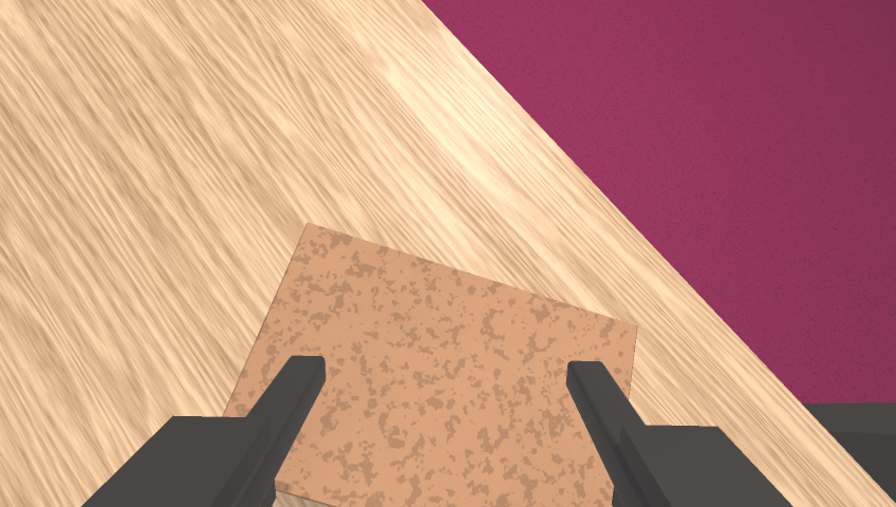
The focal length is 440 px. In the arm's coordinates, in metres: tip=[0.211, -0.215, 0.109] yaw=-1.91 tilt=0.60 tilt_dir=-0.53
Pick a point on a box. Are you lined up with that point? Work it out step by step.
Box: pixel (431, 382)
Spot straight below the gripper: (433, 376)
Gap right in the picture ≈ -0.001 m
Gap up in the picture ≈ -0.003 m
Picture right, in the arm's axes = (cos(yaw), sin(yaw)) = (cos(-1.91), sin(-1.91)) = (-0.333, -0.943)
Picture up, in the arm's axes = (-sin(yaw), cos(yaw)) = (0.943, -0.333)
Move = gap right × picture right + gap up × picture up = -0.001 × (-0.333, -0.943) + (-0.003) × (0.943, -0.333) = (-0.002, 0.002) m
Goal = tip + move = (0.211, -0.215) + (-0.002, 0.002) = (0.209, -0.213) m
Length of the move = √((-0.002)² + 0.002²) = 0.003 m
Lined up (within 0.02 m)? 0.003 < 0.02, so yes
